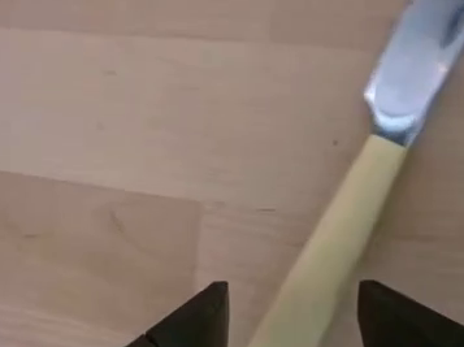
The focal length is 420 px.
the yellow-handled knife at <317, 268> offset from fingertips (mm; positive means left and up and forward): [-7, 5, 7]
